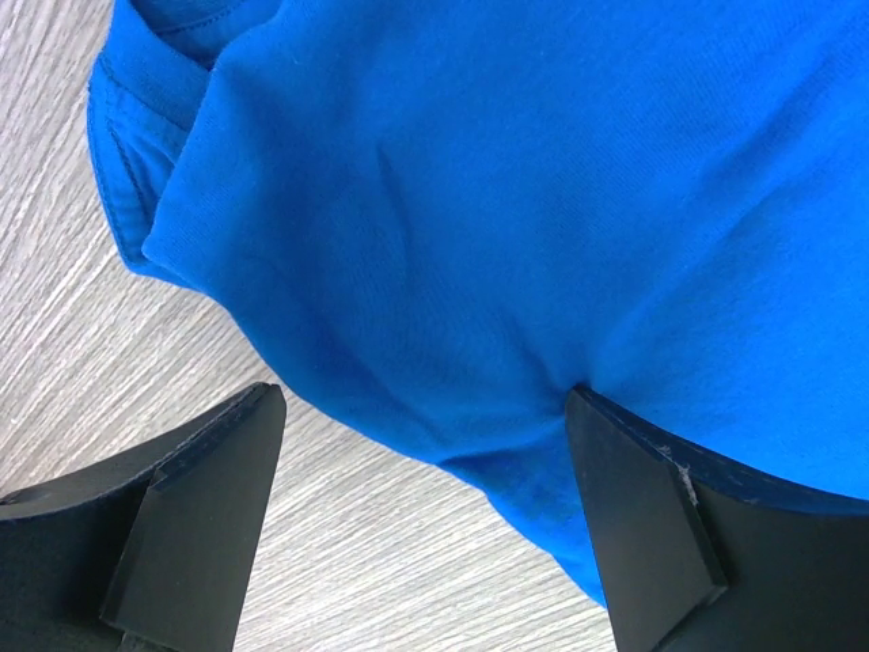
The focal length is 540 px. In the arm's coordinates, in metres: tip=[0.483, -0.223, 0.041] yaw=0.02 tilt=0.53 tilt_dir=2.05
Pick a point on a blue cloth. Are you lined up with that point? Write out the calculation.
Blue cloth: pixel (459, 211)
Where the gripper would land: (423, 394)
Gap right in the image: about 0.009 m
Gap up in the image: about 0.051 m
Image right, in the arm's axes = (cos(yaw), sin(yaw)) = (cos(0.02), sin(0.02)) = (1.000, 0.020)
Image up, in the arm's axes = (-sin(yaw), cos(yaw)) = (-0.020, 1.000)
Move = gap right * image right + gap up * image up = 0.009 * (1.000, 0.020) + 0.051 * (-0.020, 1.000) = (0.008, 0.051) m
New position = tip + move = (0.483, -0.223) + (0.008, 0.051) = (0.491, -0.172) m
Length of the move = sqrt(0.008^2 + 0.051^2) = 0.052 m
Lined up (within 0.02 m)? 0.052 >= 0.02, so no
